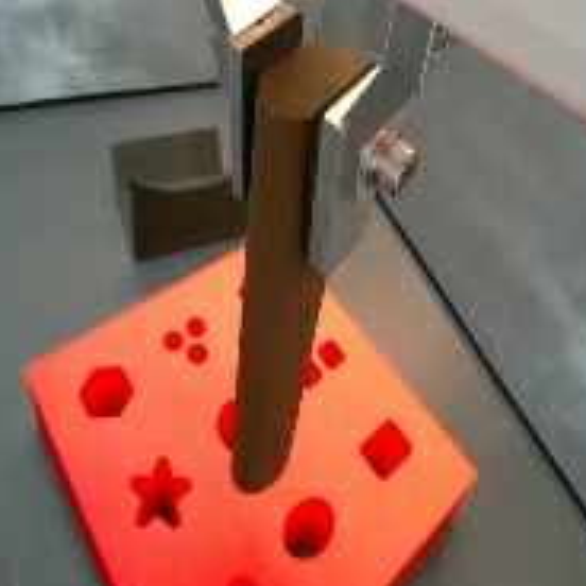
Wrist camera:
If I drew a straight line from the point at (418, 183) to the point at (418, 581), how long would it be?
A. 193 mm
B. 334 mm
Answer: B
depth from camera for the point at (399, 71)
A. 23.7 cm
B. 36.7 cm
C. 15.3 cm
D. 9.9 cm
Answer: D
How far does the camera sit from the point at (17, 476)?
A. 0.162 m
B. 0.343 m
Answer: B
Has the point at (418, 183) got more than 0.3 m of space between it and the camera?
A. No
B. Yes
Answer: B
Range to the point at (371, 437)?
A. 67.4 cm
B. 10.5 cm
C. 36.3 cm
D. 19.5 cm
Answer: C
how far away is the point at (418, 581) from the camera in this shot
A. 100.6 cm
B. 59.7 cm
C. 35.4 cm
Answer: C
